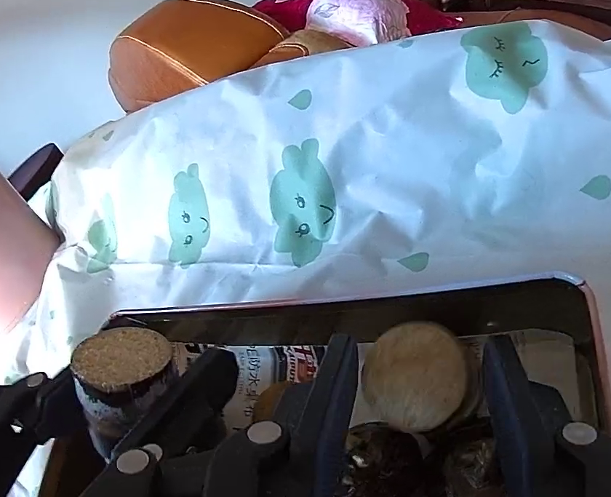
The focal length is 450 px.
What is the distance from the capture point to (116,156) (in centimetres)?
32.9

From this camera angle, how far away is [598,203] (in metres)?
0.162

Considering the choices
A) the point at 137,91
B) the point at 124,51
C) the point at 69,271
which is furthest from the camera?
the point at 137,91

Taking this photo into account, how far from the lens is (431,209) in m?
0.205

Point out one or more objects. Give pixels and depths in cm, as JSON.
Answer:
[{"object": "white tablecloth", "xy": [557, 183], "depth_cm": 17.0}, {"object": "dark tray", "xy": [338, 305], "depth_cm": 14.5}]

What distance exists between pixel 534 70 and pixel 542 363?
0.128 m

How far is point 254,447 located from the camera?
79 mm

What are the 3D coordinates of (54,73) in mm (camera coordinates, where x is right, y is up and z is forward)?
(-1346, 843, 1908)

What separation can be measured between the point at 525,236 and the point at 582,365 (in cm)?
6.9

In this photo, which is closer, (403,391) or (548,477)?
(548,477)

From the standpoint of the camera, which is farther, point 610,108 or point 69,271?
point 69,271

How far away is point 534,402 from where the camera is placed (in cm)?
8.2

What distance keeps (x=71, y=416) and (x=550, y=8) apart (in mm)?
1544

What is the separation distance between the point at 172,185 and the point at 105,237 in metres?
0.093

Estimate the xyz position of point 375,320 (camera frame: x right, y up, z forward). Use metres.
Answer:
(0.023, -0.024, 0.147)

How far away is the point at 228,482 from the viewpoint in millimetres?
70

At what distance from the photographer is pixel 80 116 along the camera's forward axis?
2.073 meters

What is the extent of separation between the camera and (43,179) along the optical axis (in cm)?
160.9
